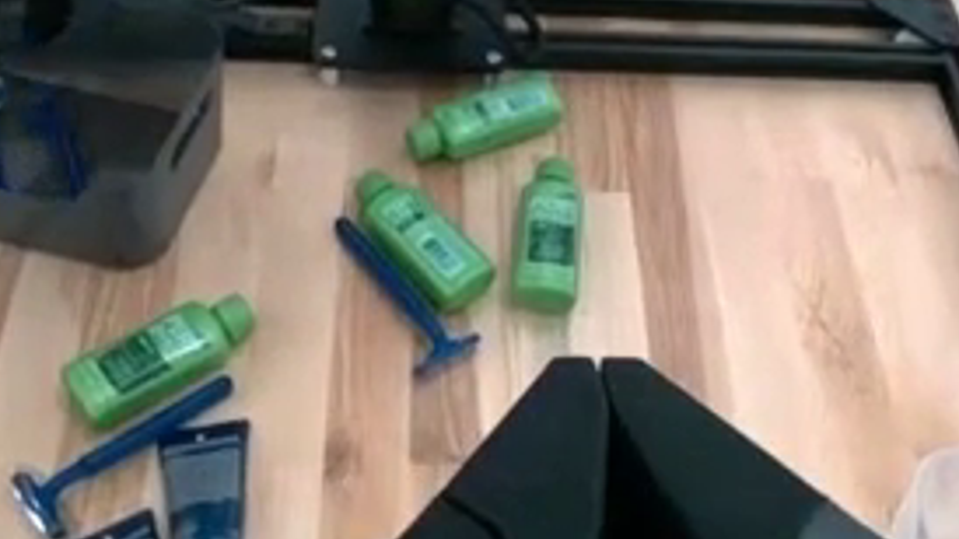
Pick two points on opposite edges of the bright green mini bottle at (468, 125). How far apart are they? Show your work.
True span: about 10.0 cm
Endpoints: (408, 146), (557, 96)
Span in pixels = sqrt((557 - 408)^2 + (146 - 96)^2) = 157 px
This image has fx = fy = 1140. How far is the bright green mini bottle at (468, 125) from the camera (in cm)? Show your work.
Depth = focal length * true span / span in pixels = 1140 * 10.0 / 157 = 72.6 cm
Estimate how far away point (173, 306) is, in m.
0.633
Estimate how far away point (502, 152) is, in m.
0.724
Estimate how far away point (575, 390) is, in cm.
9.5
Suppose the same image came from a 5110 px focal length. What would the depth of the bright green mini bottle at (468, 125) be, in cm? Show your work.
Depth = focal length * true span / span in pixels = 5110 * 10.0 / 157 = 325.5 cm
